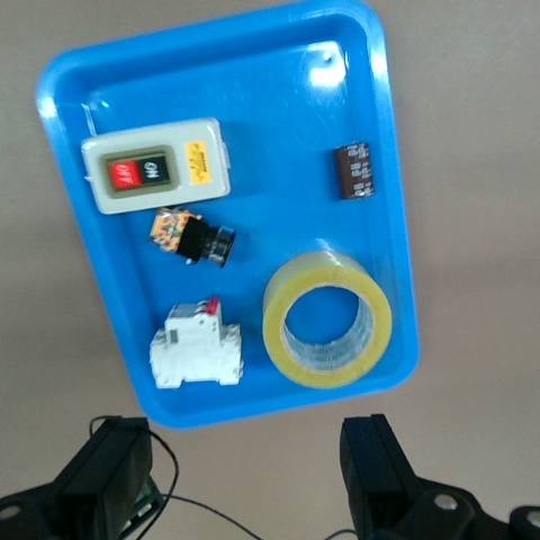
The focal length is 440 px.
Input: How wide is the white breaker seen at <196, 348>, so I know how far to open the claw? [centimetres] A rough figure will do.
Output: 8 centimetres
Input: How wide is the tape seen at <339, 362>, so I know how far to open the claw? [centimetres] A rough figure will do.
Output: 11 centimetres
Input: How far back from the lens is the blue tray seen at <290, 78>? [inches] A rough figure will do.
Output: 14 inches
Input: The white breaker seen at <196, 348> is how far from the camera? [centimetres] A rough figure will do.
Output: 38 centimetres
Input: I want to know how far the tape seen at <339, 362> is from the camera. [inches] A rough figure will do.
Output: 15 inches
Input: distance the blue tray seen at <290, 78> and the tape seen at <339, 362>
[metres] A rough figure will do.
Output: 0.24 metres
